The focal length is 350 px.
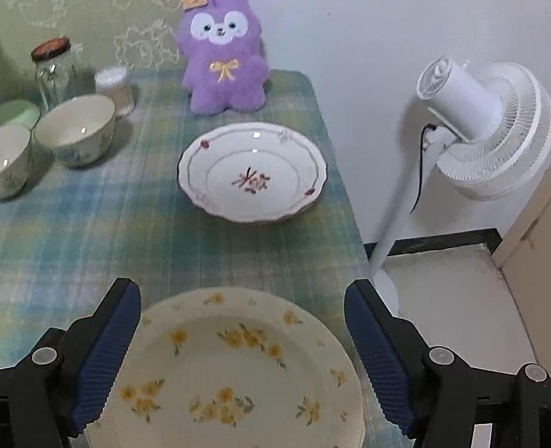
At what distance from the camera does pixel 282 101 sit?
0.561 m

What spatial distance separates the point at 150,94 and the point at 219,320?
464 millimetres

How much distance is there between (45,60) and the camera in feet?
1.378

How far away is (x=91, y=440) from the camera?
0.202m

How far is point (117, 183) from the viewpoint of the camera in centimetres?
42.9

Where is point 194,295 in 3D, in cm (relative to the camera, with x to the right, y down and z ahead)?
(-6.7, 6.1, 28.6)

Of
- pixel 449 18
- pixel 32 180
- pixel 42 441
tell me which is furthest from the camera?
pixel 449 18

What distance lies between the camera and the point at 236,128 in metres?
0.459

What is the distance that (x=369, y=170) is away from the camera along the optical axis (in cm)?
88.3

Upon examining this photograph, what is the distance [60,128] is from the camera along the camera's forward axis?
0.436 meters

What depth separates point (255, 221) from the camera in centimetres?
35.7

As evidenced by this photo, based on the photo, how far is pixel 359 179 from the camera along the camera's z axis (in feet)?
2.977

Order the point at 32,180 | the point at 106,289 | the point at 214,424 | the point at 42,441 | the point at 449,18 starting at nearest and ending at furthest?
the point at 42,441, the point at 214,424, the point at 106,289, the point at 32,180, the point at 449,18

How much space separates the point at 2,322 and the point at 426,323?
3.777 feet

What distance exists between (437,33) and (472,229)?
826 millimetres

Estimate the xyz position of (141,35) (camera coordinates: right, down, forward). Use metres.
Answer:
(-0.243, -0.344, 0.548)

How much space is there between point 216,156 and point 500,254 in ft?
4.034

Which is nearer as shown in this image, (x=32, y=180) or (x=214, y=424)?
(x=214, y=424)

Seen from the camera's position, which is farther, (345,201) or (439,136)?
(439,136)

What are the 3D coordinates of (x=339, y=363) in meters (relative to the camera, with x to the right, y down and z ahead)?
(0.051, 0.107, 0.254)

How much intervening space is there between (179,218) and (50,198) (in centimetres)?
19.4

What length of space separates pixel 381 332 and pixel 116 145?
49.4 cm
